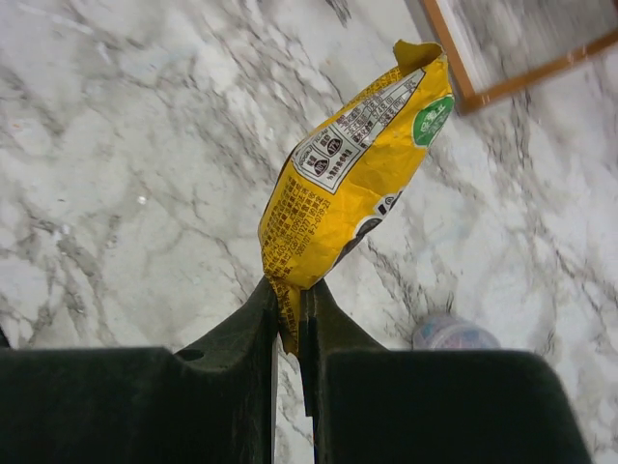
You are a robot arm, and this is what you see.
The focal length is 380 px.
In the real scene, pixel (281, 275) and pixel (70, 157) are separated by 0.289 meters, point to point.
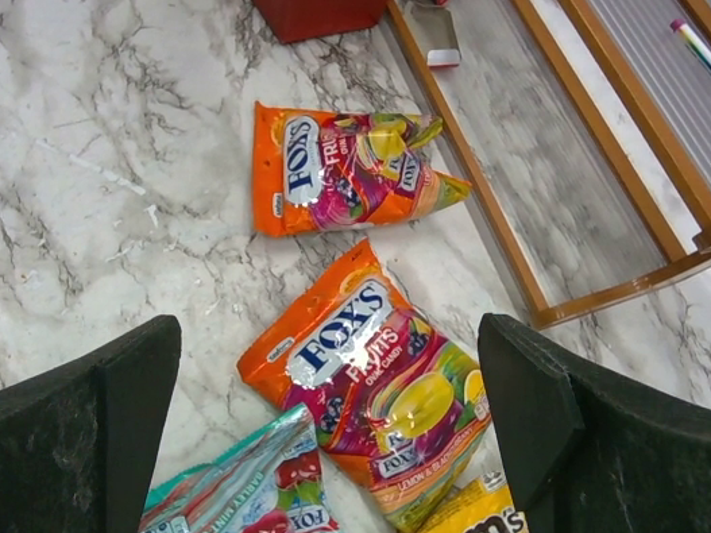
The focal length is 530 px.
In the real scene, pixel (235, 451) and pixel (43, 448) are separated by 0.255 meters, point to point.
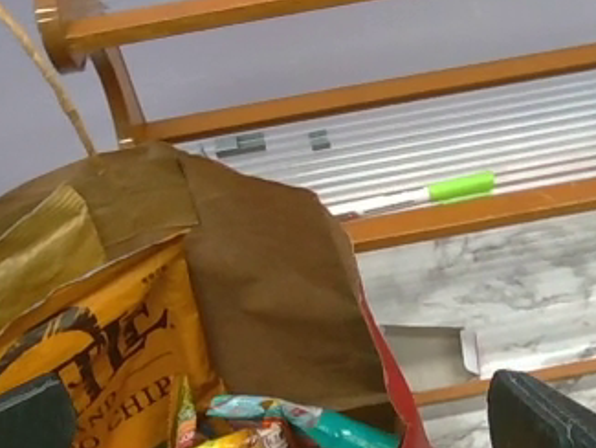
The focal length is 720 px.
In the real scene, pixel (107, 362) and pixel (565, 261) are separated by 0.386 meters, point to point.
